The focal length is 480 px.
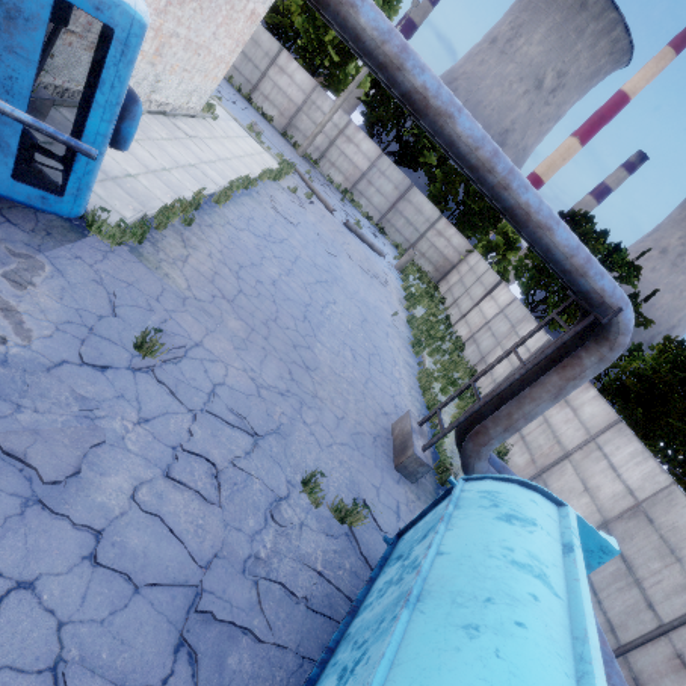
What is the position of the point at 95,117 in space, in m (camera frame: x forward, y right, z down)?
(6.24, -3.10, -2.80)

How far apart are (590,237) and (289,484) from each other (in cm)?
2599

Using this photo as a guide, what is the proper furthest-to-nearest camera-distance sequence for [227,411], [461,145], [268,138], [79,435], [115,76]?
[268,138] > [461,145] > [227,411] > [115,76] > [79,435]

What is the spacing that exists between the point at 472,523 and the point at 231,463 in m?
3.17

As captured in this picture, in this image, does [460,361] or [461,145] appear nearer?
[461,145]

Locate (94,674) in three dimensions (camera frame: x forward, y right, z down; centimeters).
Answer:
(350, -193, 257)

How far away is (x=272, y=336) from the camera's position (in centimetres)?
1032

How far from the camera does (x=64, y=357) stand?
5.73 m

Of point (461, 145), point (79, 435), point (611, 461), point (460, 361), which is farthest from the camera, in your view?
point (460, 361)

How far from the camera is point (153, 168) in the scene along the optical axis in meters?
12.2

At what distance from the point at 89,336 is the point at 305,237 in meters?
12.9

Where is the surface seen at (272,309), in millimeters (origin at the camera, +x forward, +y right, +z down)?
(11359, -1647, -754)

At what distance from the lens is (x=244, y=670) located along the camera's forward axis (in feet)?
14.5

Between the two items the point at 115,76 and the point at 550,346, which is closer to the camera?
the point at 115,76

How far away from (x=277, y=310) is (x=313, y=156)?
25093 millimetres

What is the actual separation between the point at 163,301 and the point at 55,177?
293 cm

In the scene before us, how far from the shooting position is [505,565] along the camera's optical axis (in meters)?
4.29

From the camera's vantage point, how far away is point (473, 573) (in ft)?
13.5

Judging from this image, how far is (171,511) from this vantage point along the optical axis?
5.18 m

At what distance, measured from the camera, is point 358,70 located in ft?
113

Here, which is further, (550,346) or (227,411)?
(550,346)

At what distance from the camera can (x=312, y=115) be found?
32.8m

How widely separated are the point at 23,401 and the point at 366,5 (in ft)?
22.6
